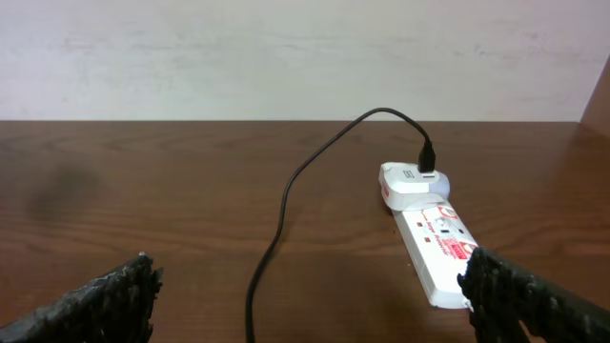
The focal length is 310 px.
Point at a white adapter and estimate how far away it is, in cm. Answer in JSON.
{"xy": [439, 241], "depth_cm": 29.8}
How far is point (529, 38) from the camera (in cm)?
53.1
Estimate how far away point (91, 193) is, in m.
0.412
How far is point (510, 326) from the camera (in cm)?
7.1
